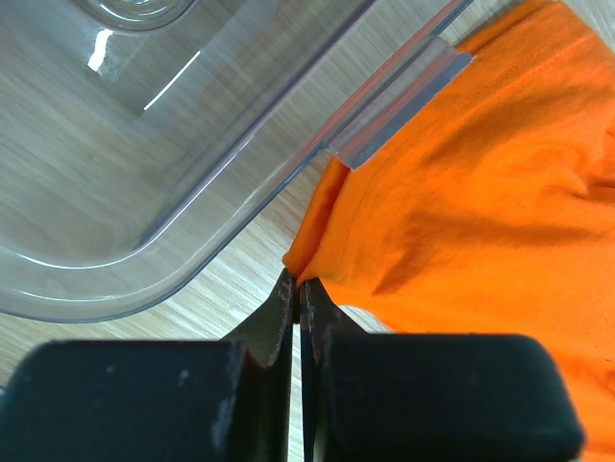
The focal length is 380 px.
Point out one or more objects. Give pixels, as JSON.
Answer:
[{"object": "clear tub", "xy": [399, 101]}]

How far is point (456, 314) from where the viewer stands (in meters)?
0.19

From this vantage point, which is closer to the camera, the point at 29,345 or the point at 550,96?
the point at 550,96

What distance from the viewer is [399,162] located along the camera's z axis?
0.18m

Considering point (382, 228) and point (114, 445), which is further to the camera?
point (382, 228)

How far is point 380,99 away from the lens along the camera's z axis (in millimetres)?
81

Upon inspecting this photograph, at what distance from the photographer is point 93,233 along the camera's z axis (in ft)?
0.60

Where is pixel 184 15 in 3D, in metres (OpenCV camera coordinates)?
(-0.050, -0.089, 0.153)

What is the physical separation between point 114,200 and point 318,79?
4.35 inches

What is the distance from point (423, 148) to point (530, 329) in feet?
0.38

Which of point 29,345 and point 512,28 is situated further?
point 29,345

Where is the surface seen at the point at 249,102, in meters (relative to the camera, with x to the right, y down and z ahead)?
(-0.027, -0.059, 0.169)

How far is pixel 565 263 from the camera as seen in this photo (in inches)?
7.32

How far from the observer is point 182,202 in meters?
0.18

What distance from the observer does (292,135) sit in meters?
0.18

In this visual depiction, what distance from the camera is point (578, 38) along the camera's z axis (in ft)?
0.55

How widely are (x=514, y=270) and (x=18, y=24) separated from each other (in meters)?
0.24

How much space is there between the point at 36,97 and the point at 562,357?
0.987ft
